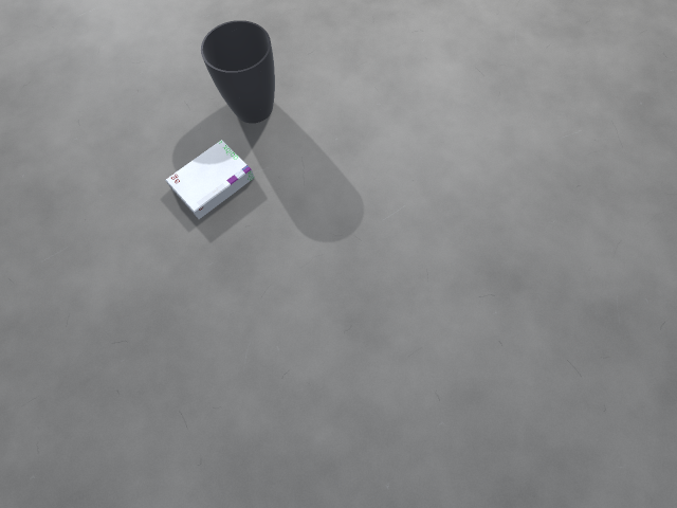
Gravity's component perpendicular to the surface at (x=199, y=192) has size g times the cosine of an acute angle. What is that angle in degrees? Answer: 0°
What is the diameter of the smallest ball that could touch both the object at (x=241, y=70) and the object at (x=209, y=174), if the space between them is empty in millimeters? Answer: 27 mm
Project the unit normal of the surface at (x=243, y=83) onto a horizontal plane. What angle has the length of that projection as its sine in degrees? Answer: 87°
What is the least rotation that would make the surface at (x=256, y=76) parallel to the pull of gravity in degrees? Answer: 2°
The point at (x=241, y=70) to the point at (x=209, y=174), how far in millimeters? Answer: 83 mm
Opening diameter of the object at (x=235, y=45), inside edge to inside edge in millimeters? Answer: 49 mm
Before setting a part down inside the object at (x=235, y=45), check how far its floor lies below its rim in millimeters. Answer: 64 mm
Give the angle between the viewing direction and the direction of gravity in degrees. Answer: 23°
